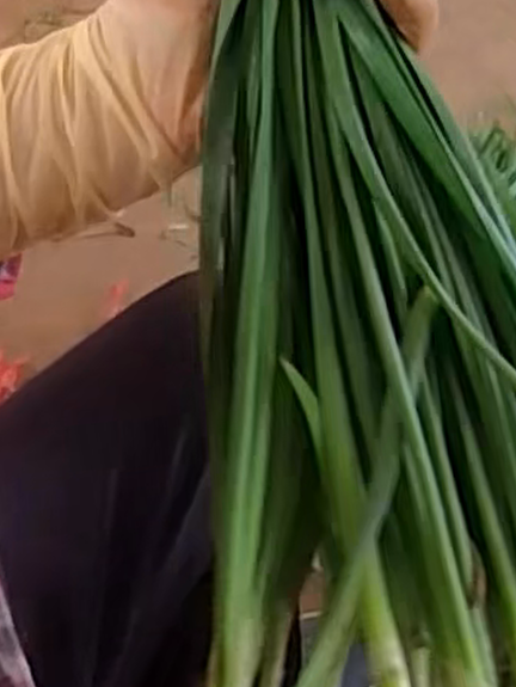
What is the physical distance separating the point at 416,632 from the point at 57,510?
0.29 metres

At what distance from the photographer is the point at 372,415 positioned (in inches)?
9.67

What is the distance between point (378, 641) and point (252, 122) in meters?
0.14

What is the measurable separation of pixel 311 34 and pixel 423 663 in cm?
17.6

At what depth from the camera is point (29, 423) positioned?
525 mm

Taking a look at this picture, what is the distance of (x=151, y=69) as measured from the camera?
0.28m

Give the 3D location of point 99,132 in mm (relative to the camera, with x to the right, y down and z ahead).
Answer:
(-51, -68, 295)

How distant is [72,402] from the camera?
529 millimetres

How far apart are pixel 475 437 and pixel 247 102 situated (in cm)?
11.6

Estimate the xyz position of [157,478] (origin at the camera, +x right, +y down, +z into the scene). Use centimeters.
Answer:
(-5.1, 6.8, 50.2)

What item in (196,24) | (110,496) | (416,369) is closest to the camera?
(416,369)

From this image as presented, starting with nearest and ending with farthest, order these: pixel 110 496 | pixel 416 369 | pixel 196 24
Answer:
pixel 416 369 < pixel 196 24 < pixel 110 496

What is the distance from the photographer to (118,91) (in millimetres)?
289

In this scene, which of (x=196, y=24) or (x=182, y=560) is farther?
(x=182, y=560)

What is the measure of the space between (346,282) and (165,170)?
82mm

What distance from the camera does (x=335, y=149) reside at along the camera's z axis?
259mm

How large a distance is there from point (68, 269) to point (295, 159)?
913 mm

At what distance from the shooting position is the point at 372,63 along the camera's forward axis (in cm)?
26.2

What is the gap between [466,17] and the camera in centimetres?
146.1

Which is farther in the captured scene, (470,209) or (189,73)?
(189,73)

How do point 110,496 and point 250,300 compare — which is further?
point 110,496

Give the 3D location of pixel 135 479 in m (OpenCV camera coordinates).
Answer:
(-0.062, 0.068, 0.504)

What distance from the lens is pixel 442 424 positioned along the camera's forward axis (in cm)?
25.7
